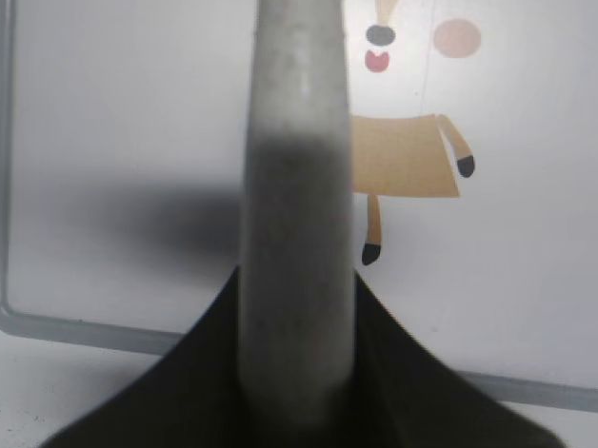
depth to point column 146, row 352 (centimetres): 15.6
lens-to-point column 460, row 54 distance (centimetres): 13.1
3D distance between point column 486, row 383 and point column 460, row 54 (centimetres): 10.1
